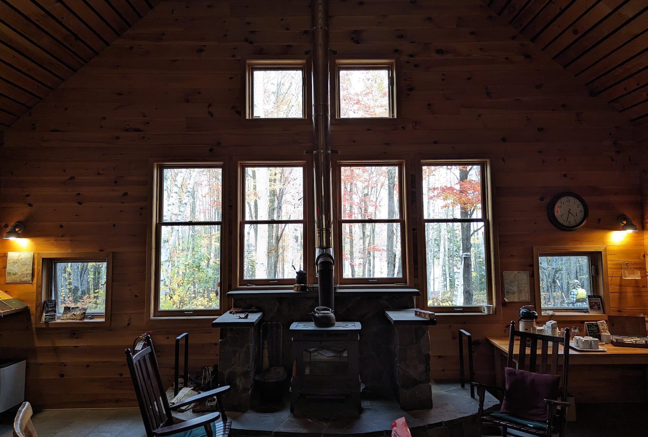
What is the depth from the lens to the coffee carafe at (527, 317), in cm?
377.0
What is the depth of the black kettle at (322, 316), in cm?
346.3
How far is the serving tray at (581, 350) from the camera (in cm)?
360.9
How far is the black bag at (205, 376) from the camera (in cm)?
380.9
